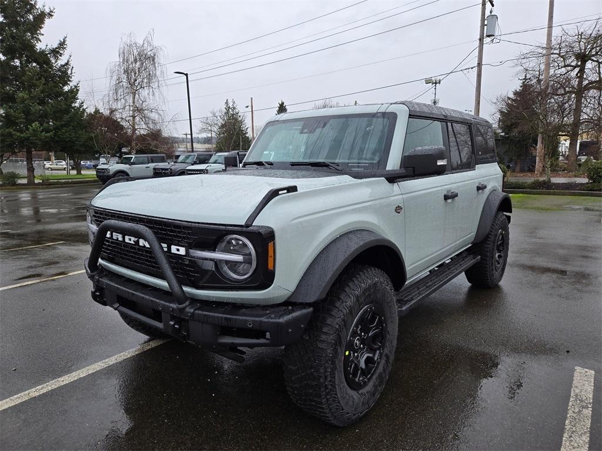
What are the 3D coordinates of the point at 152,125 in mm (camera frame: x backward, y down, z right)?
(-32875, -8037, -11903)

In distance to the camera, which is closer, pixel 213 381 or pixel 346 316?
pixel 346 316

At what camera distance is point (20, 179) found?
1179 inches

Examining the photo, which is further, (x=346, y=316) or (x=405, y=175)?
(x=405, y=175)

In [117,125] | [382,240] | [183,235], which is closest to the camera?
[183,235]

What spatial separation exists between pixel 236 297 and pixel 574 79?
2251 cm

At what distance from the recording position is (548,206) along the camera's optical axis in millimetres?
13062

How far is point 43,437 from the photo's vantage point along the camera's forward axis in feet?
7.86

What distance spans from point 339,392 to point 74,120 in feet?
93.9

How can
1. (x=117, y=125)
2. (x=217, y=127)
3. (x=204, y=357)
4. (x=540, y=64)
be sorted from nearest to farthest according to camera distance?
(x=204, y=357)
(x=540, y=64)
(x=117, y=125)
(x=217, y=127)

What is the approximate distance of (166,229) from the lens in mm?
2320

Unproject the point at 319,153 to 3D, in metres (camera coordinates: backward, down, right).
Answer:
(-3.44, -0.60, 0.16)

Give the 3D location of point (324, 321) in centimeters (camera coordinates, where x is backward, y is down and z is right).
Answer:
(-227, 53, 13)

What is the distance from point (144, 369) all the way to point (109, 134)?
33.8 meters

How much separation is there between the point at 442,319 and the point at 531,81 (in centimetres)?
2120

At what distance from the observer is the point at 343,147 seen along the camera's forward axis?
337 centimetres

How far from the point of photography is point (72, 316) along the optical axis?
4.29 metres

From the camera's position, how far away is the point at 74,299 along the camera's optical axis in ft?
15.8

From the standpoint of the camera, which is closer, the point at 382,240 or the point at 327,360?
the point at 327,360

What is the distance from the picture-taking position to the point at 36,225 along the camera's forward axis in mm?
10320

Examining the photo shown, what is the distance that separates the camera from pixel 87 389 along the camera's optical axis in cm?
292

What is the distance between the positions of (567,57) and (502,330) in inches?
929

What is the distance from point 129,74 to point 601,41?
102ft
